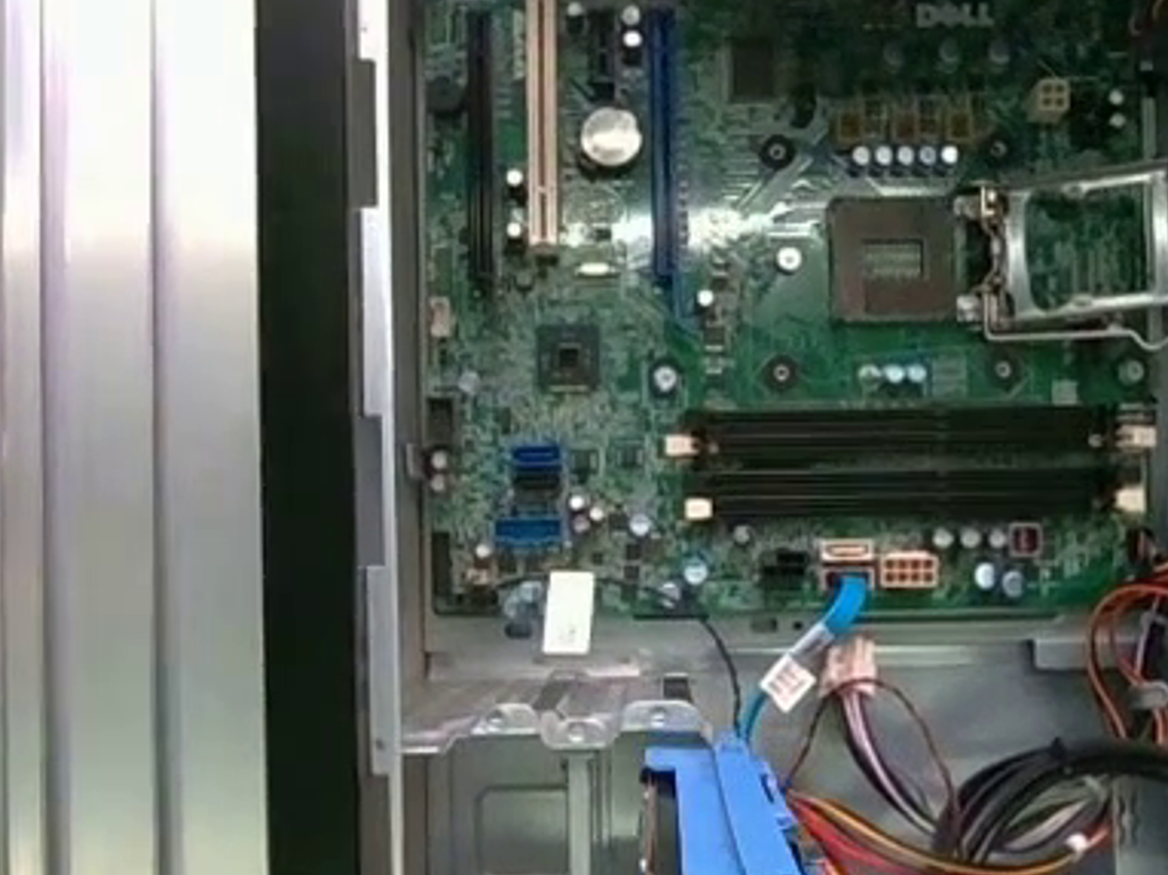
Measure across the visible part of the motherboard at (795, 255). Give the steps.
Actual size ≈ 24.3 cm
Edges: (426, 255), (1160, 255)
Size in the image = 1160 − 426 = 734 px
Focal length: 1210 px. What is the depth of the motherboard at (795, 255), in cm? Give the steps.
Distance = focal length × actual size / size in the image = 1210 × 24.3 / 734 = 40.1 cm
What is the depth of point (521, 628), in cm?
40.7
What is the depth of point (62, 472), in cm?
42.4
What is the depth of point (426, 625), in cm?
40.7
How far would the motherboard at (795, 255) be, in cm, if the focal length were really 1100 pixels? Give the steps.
Distance = focal length × actual size / size in the image = 1100 × 24.3 / 734 = 36.4 cm
